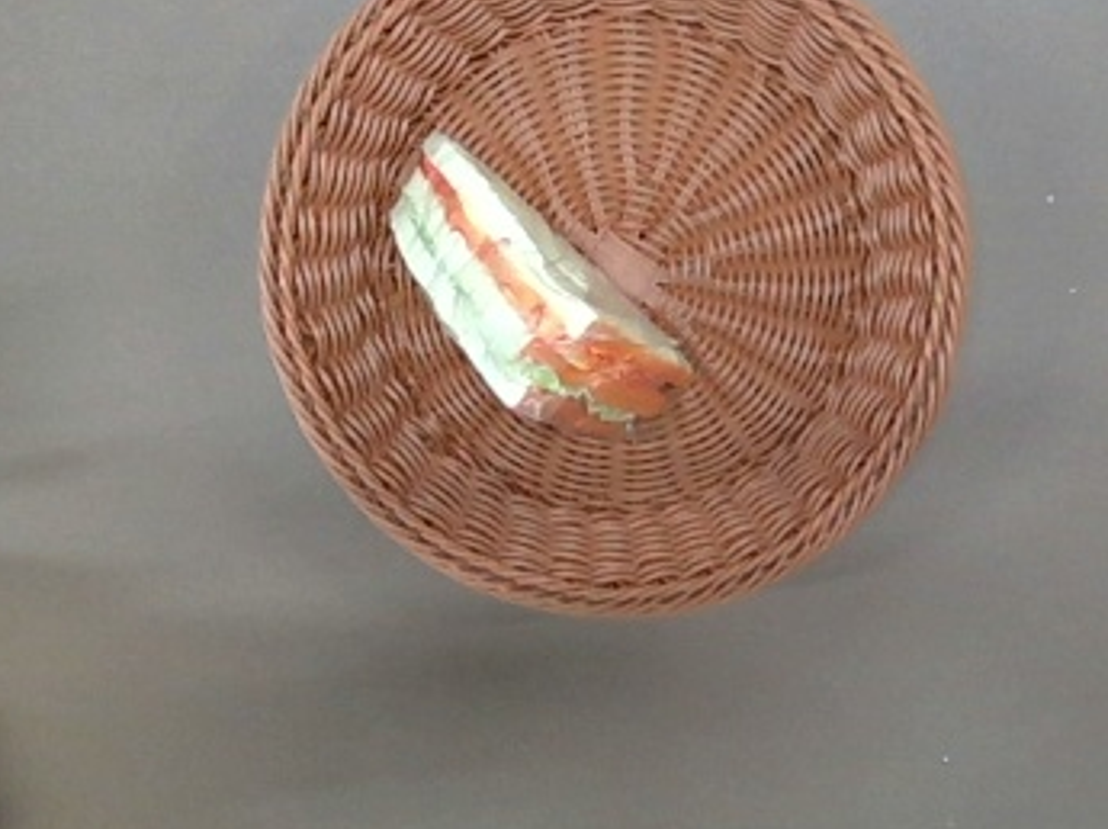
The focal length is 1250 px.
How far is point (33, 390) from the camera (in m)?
0.585
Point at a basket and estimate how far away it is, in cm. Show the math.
Position in the image: (650, 65)
Endpoints: (261, 257), (968, 257)
Apparent span = 968 - 261 = 707 px
True span ~ 28.9 cm
Depth = focal length * true span / apparent span = 1250 * 28.9 / 707 = 51.1 cm
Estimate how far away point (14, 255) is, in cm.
57.1
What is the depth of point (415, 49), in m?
0.511
